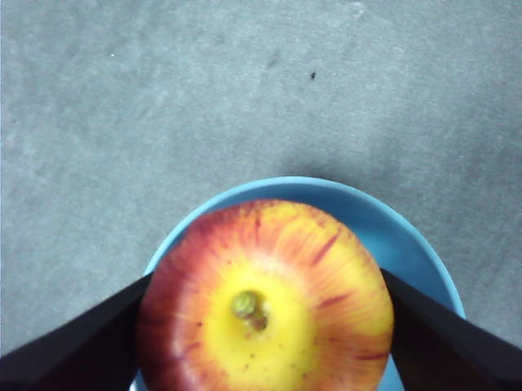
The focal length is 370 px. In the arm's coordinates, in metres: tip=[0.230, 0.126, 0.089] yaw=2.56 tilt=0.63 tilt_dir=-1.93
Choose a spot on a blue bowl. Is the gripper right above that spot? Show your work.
Blue bowl: at (326, 196)
Where the gripper would land: (270, 282)
Error right in the picture ~ 0.019 m
Error up in the picture ~ 0.033 m
Picture right, in the arm's axes = (cos(yaw), sin(yaw)) = (cos(2.56), sin(2.56)) = (-0.836, 0.549)
Picture up, in the arm's axes = (-sin(yaw), cos(yaw)) = (-0.549, -0.836)
Move = error right * picture right + error up * picture up = 0.019 * (-0.836, 0.549) + 0.033 * (-0.549, -0.836) = (-0.034, -0.017) m
New position = tip + move = (0.230, 0.126) + (-0.034, -0.017) = (0.196, 0.109) m
Distance to move = sqrt((-0.034)**2 + (-0.017)**2) = 0.038 m
Lined up (within 0.02 m)? 0.038 >= 0.02, so no
